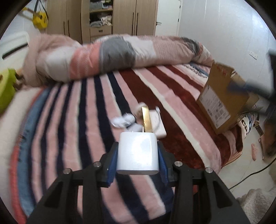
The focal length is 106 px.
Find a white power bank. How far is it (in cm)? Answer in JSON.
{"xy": [157, 125], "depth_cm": 27.5}
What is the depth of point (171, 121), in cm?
29.8
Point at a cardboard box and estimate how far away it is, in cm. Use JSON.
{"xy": [222, 103], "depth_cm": 23.3}
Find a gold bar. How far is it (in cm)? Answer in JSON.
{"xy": [146, 119], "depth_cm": 27.6}
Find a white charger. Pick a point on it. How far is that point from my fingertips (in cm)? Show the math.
Where the fingertips would meet: pixel (137, 144), depth ≈ 13.1 cm
White charger: pixel (138, 153), depth ≈ 9.8 cm
Forward = object depth − fingertip depth = 9.8 − 13.1 = -3.3 cm
Right of the fingertips ≈ 0.1 cm
Down from the fingertips ≈ 0.1 cm
Total distance = √(forward² + right² + down²) = √((-3.3)² + 0.1² + 0.1²) = 3.3 cm
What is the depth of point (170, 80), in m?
0.459
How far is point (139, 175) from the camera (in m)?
0.201
